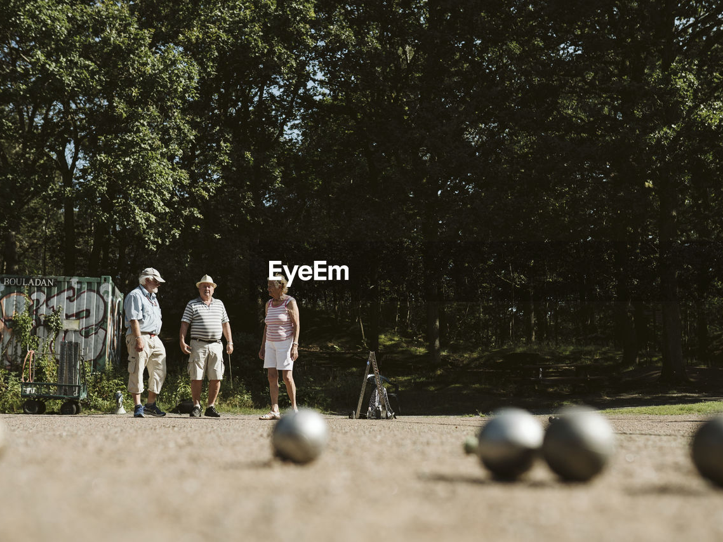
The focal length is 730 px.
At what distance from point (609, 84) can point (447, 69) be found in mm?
5370

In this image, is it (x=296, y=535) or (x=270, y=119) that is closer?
(x=296, y=535)

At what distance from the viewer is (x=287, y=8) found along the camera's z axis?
2383 cm

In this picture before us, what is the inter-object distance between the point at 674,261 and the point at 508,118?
6845 millimetres

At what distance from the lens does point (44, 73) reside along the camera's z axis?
18.5m

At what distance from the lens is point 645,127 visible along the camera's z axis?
2058 centimetres

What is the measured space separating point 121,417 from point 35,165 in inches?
508

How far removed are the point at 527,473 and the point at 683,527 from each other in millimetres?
1779

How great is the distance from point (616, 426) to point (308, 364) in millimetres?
16911

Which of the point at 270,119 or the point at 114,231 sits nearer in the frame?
the point at 114,231

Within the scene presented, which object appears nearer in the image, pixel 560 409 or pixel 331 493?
pixel 331 493

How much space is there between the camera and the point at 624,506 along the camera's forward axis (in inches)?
165

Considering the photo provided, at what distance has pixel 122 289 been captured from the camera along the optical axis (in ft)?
96.2

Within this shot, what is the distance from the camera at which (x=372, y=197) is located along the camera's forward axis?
2568 cm

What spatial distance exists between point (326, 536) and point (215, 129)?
22199mm

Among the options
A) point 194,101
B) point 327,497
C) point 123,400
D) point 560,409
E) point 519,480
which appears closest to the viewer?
point 327,497

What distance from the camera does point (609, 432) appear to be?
5121 mm

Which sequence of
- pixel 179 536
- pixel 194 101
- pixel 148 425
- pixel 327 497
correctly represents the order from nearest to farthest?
pixel 179 536, pixel 327 497, pixel 148 425, pixel 194 101

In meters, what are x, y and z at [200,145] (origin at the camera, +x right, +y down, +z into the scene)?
(-5.35, -4.16, 24.29)

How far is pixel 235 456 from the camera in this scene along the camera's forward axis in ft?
20.8

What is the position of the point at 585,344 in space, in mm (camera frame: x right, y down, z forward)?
(11747, 3876, 38063)

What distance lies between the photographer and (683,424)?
12380mm

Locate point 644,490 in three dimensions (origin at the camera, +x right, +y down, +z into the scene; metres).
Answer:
(1.85, 1.44, 4.75)
